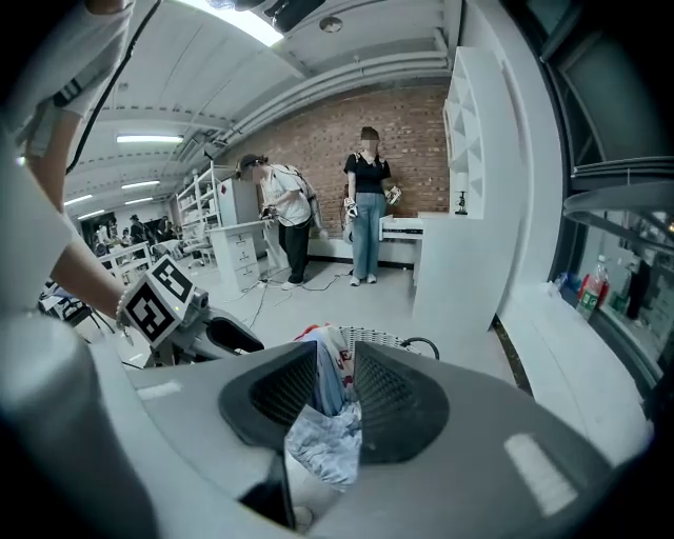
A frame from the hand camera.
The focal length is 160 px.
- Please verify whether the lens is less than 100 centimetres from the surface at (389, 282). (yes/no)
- no
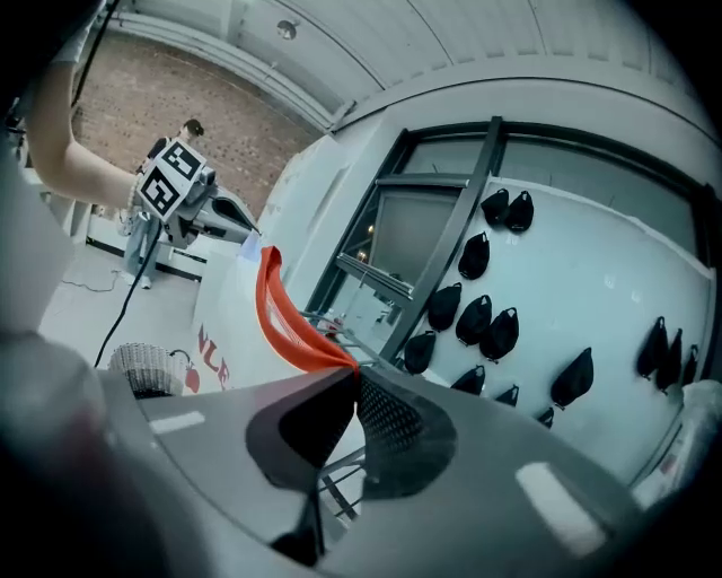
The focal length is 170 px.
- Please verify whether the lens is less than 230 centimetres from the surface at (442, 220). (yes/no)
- yes
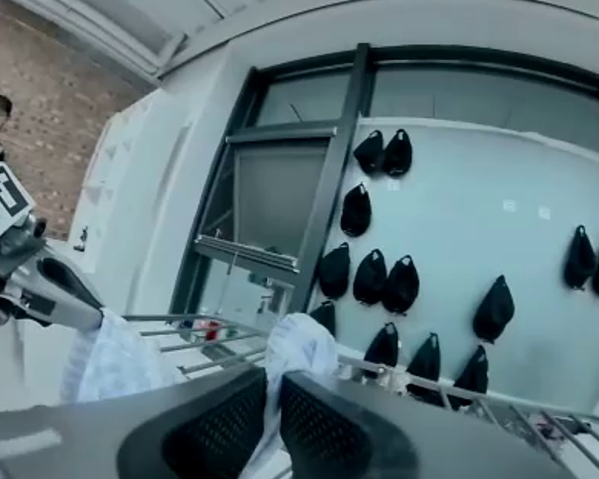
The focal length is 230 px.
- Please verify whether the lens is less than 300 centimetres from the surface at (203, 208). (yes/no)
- yes
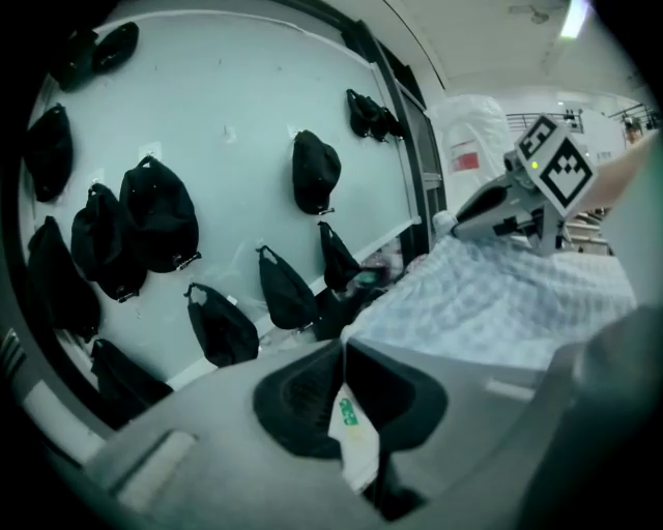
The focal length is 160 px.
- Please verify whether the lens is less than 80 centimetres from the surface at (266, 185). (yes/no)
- yes
